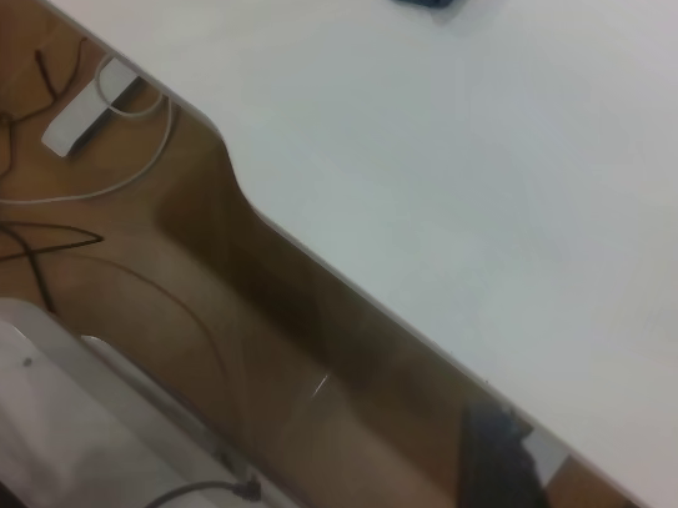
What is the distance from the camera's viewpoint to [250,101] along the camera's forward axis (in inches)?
16.66

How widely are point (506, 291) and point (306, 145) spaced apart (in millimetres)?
132

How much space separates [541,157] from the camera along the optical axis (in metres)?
0.40

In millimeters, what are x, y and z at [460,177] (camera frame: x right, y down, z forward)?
(64, -40, 401)

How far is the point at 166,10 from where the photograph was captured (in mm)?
444

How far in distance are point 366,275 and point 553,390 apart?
0.11 metres

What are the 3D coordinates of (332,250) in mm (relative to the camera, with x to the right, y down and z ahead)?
(-3, -2, 398)

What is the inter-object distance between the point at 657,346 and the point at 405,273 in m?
0.13

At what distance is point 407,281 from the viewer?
0.39 meters

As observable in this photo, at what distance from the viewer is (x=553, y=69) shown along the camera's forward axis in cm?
41.2

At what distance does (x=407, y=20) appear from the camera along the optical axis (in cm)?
42.8

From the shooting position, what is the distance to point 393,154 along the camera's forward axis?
40.8cm

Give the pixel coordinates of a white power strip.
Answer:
[88, 109]

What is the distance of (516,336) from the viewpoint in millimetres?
379

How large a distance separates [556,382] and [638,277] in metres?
0.07
